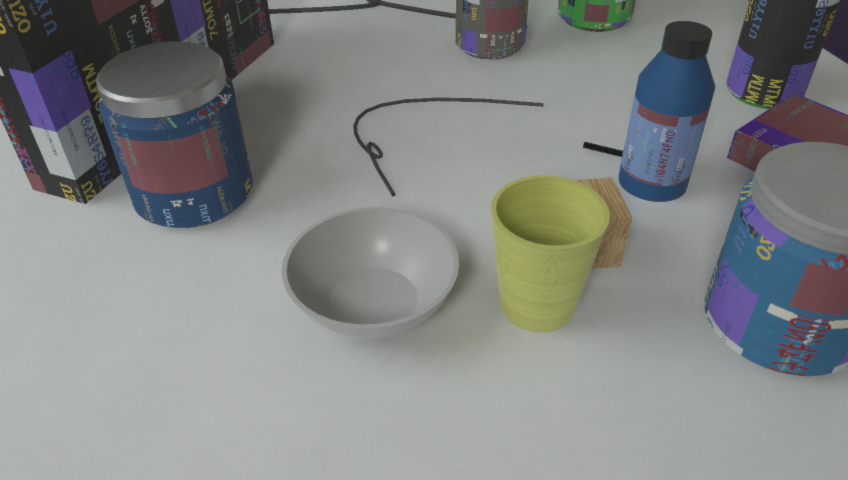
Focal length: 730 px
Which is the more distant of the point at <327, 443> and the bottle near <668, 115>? bottle near <668, 115>
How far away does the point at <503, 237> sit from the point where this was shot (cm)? 40.4
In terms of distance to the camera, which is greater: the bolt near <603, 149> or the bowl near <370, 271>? bolt
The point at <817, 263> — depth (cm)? 36.3
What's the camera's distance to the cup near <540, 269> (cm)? 40.3
